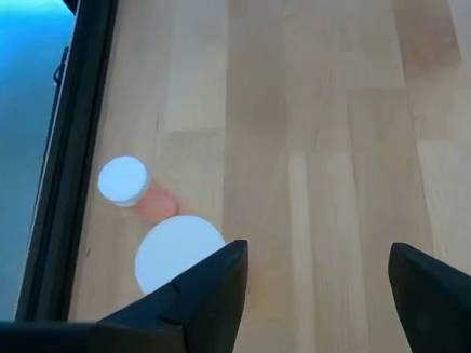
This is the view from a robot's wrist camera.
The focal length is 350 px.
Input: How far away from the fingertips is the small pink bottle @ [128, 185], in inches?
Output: 5 inches in a straight line.
